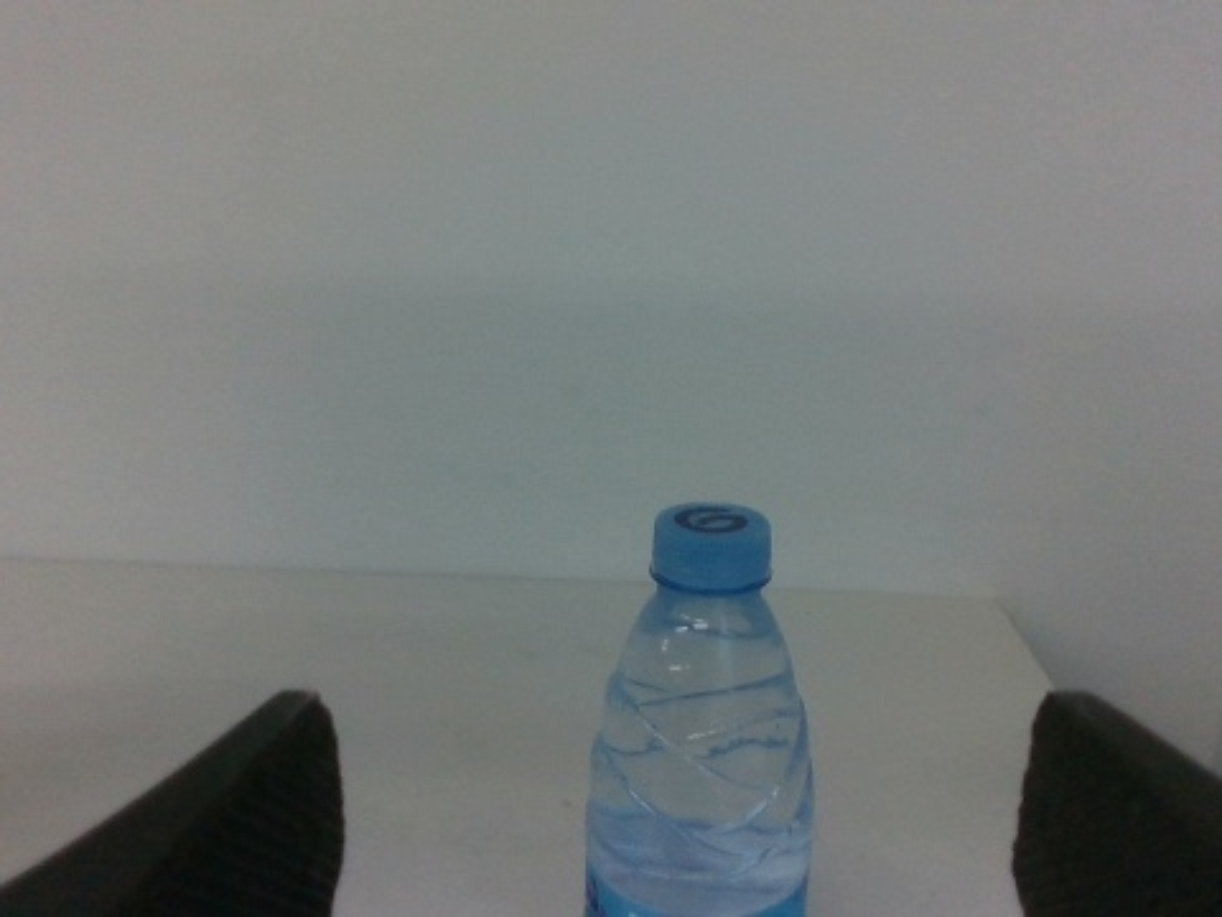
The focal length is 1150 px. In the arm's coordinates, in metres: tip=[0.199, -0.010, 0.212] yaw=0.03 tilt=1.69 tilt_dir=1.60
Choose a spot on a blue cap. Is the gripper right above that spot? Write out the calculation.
Blue cap: pixel (711, 536)
Where the gripper would land: below the picture
Offset right in the picture ~ 0.014 m
Offset up in the picture ~ 0.179 m
Picture right, in the arm's axes = (cos(yaw), sin(yaw)) = (cos(0.03), sin(0.03)) = (1.000, 0.030)
Picture up, in the arm's axes = (-sin(yaw), cos(yaw)) = (-0.030, 1.000)
Move = offset right * picture right + offset up * picture up = 0.014 * (1.000, 0.030) + 0.179 * (-0.030, 1.000) = (0.009, 0.179) m
Goal = tip + move = (0.199, -0.010) + (0.009, 0.179) = (0.208, 0.169) m
Length of the move = sqrt(0.009**2 + 0.179**2) = 0.179 m
Lined up (within 0.02 m)? 0.179 >= 0.02, so no
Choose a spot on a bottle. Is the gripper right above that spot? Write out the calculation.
Bottle: pixel (698, 816)
Where the gripper would land: below the picture
Offset right in the picture ~ 0.011 m
Offset up in the picture ~ 0.161 m
Picture right, in the arm's axes = (cos(yaw), sin(yaw)) = (cos(0.03), sin(0.03)) = (1.000, 0.030)
Picture up, in the arm's axes = (-sin(yaw), cos(yaw)) = (-0.030, 1.000)
Move = offset right * picture right + offset up * picture up = 0.011 * (1.000, 0.030) + 0.161 * (-0.030, 1.000) = (0.006, 0.161) m
Goal = tip + move = (0.199, -0.010) + (0.006, 0.161) = (0.205, 0.151) m
Length of the move = sqrt(0.006**2 + 0.161**2) = 0.161 m
Lined up (within 0.02 m)? 0.161 >= 0.02, so no
